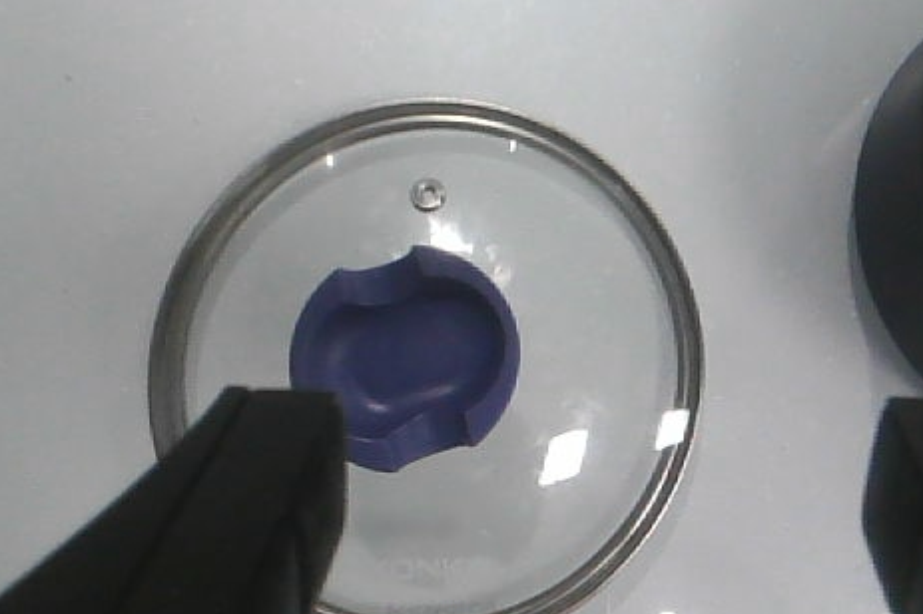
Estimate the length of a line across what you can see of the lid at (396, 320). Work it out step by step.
Actual size ≈ 17.8 cm
Endpoints: (261, 161), (610, 573)
Size in pixels = sqrt((610 - 261)^2 + (573 - 161)^2) = 540 px
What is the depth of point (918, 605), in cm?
9.2
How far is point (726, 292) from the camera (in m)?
0.329
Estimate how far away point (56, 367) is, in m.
0.320
